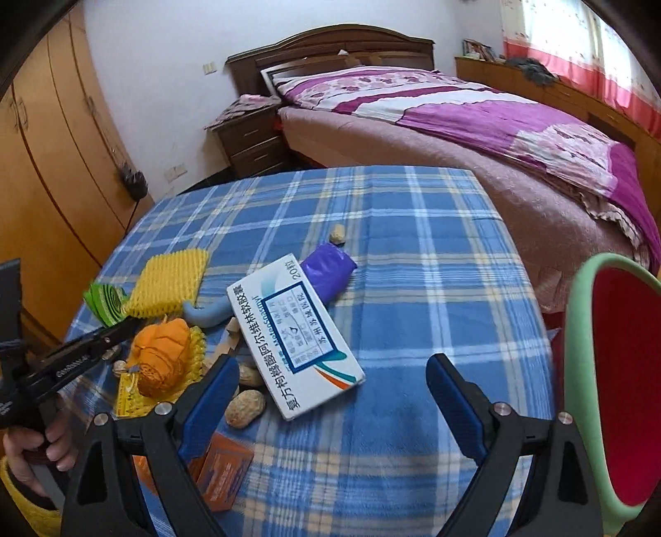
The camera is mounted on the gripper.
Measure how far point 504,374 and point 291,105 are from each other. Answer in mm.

1778 mm

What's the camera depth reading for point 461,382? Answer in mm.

83 mm

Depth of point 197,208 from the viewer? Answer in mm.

338 mm

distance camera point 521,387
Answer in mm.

116 mm

